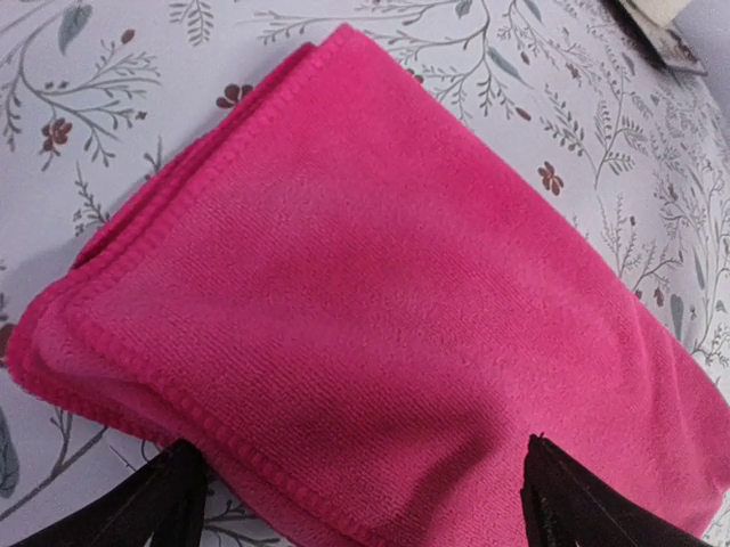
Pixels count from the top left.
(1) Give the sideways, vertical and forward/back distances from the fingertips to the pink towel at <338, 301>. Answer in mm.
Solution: left: 7, up: 31, forward: 33
